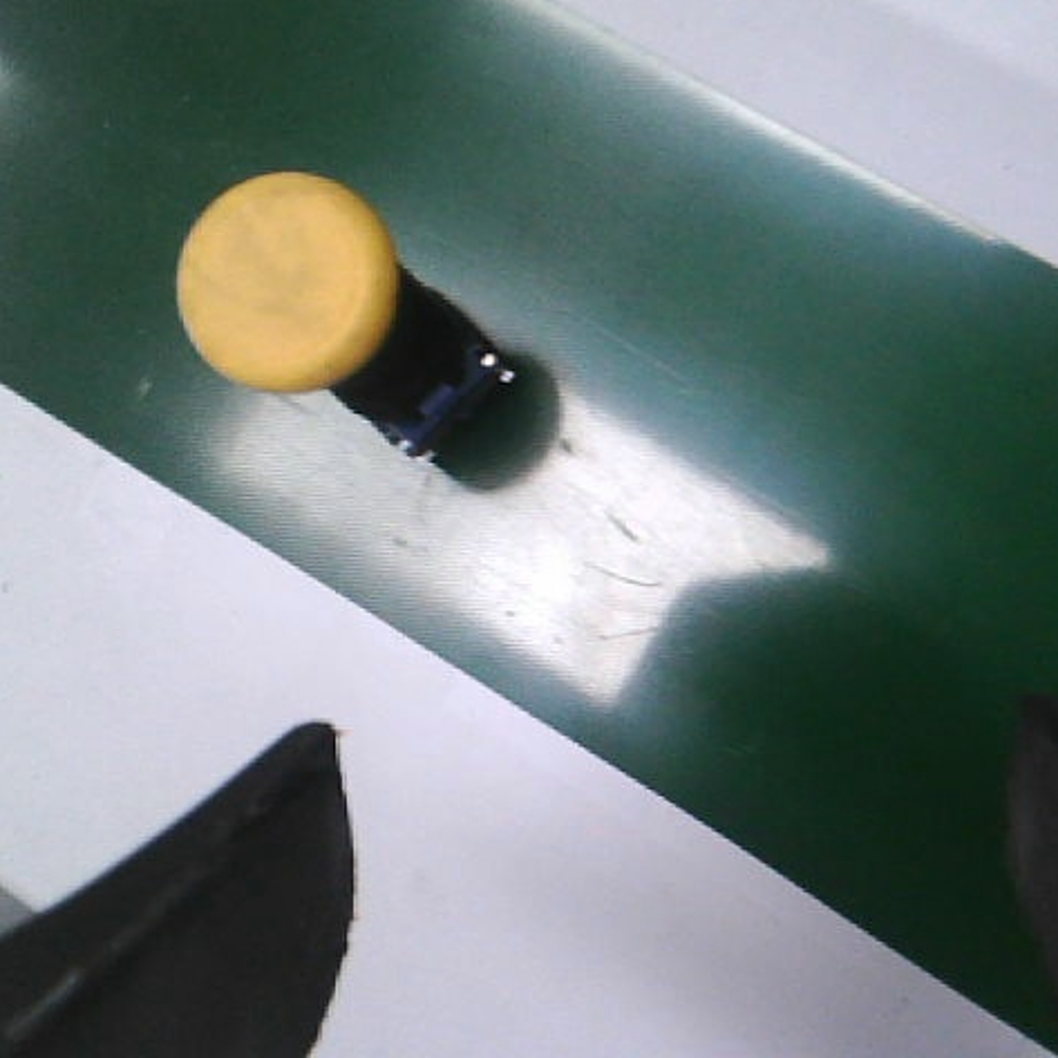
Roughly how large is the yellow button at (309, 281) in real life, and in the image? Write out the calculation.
Physical size ≈ 3.5 cm
Opposite edges: (177, 281), (397, 281)
Size in pixels = 397 - 177 = 220 px
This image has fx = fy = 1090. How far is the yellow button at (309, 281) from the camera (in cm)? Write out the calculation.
Distance = focal length × physical size / size in pixels = 1090 × 3.5 / 220 = 17.3 cm
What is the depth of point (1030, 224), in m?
0.32
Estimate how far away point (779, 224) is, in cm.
25.3
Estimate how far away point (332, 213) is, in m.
0.17
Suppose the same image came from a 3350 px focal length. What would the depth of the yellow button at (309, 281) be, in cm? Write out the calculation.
Distance = focal length × physical size / size in pixels = 3350 × 3.5 / 220 = 53.3 cm
